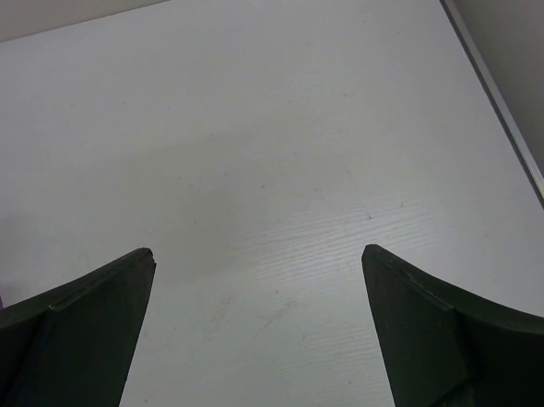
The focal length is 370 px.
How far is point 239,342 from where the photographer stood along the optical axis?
365mm

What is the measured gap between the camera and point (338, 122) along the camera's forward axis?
0.435 meters

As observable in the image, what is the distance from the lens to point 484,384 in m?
0.065

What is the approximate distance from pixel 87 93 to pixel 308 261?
0.369m

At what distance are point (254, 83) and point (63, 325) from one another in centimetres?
42.3

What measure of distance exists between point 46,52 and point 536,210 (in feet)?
2.149

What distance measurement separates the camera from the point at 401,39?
46.5 cm

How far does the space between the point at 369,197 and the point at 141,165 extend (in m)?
0.271

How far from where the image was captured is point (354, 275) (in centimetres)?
37.5

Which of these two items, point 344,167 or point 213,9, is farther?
point 213,9

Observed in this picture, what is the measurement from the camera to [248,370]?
355mm

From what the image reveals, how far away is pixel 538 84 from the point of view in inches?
16.46

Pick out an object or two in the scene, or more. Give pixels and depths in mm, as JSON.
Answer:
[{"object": "metal rail", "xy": [503, 103], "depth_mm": 436}]

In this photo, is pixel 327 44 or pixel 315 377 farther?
pixel 327 44

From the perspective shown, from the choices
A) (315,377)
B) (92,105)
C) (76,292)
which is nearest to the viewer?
(76,292)

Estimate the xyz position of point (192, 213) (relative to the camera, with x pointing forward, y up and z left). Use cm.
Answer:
(41.5, -1.1, 9.1)

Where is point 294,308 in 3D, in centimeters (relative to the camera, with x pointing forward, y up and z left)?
(37.0, -10.7, -2.3)

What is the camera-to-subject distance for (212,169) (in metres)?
0.430
